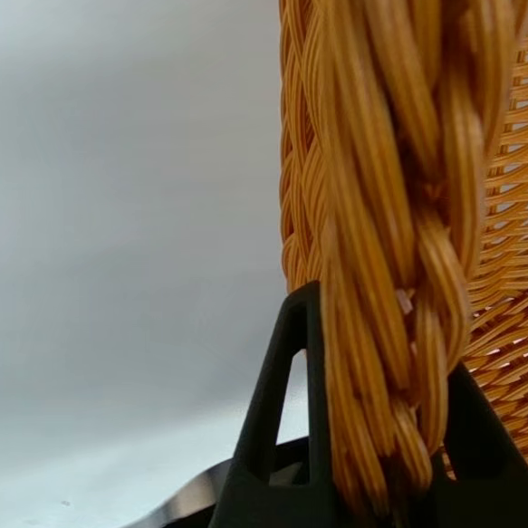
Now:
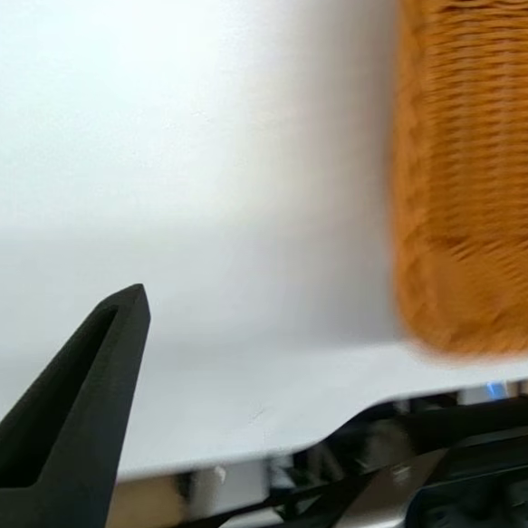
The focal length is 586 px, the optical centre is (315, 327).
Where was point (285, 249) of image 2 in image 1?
[67, 320]
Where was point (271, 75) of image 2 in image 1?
[9, 86]
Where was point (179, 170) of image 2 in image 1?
out of view
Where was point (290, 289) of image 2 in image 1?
[81, 367]
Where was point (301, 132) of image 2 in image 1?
[69, 166]
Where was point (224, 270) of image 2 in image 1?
out of view
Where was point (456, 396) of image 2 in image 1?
[303, 446]
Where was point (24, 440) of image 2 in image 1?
on the gripper
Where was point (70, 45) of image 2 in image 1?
out of view
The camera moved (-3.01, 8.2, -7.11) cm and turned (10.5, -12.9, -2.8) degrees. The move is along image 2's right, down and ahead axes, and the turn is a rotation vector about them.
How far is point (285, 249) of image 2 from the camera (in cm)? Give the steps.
In image 1: (67, 320)
Lens distortion: small
Without the rotation = (67, 320) rotated by (-10.5, 12.9, 2.8) degrees = (207, 417)
Shift in y = 417 - 249 = 168 px
Pixels from centre = 417 - 327 = 90 px
Depth = (focal length · move down - pixels from centre · move ahead) / shift = (586 · 8.2 - 90 · (-7.11)) / 168 = (4805.2 - (-639.9)) / 168 = 5445.1 / 168 = 32.4 cm
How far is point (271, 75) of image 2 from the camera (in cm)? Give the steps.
In image 1: (9, 86)
Lens distortion: small
Without the rotation = (9, 86) rotated by (-10.5, 12.9, 2.8) degrees = (181, 208)
Shift in y = 208 - 75 = 133 px
Pixels from centre = 208 - 327 = -119 px
Depth = (focal length · move down - pixels from centre · move ahead) / shift = (586 · 8.2 - (-119) · (-7.11)) / 133 = (4805.2 - 846.09) / 133 = 3959.11 / 133 = 29.8 cm
